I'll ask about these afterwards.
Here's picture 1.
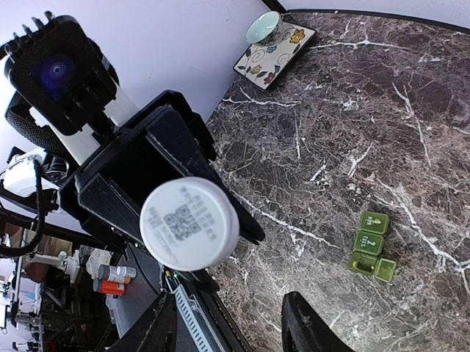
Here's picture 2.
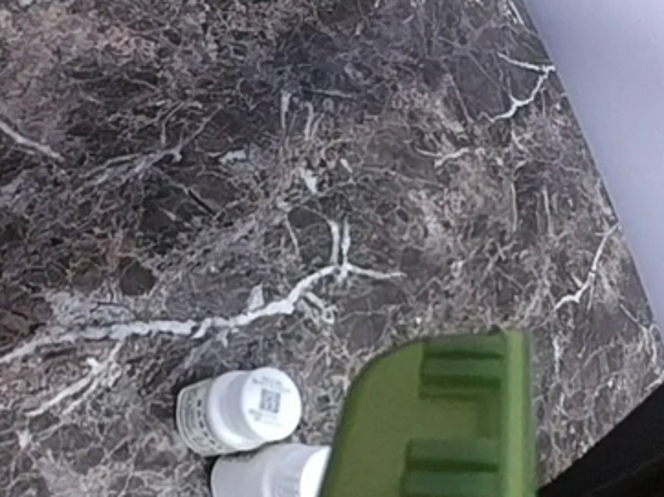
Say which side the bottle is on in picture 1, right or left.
Left
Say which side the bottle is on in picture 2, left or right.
Left
